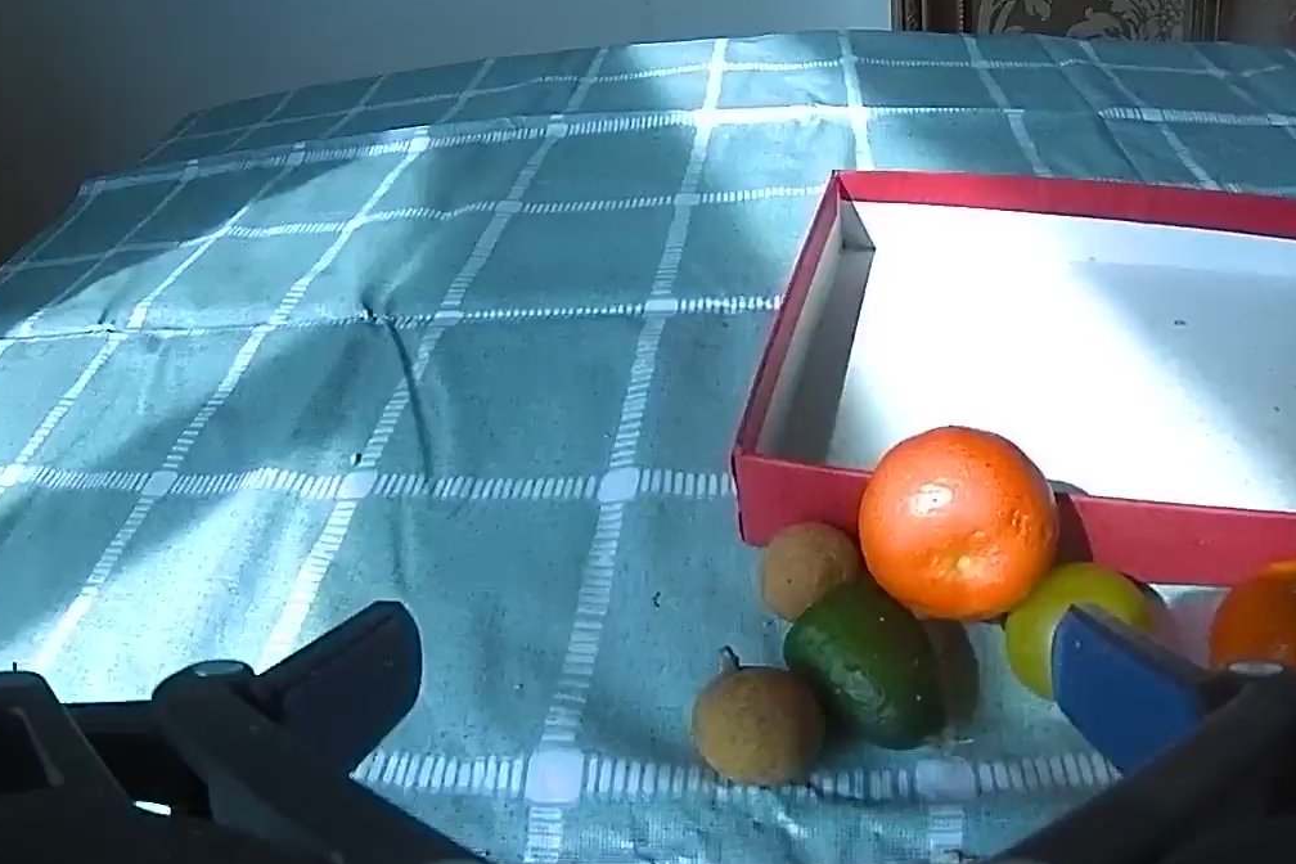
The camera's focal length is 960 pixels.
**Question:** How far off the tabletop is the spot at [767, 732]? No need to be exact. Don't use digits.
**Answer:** Two centimetres

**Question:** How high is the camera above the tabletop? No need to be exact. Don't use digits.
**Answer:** Nineteen centimetres

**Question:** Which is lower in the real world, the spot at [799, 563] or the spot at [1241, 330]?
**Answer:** The spot at [1241, 330]

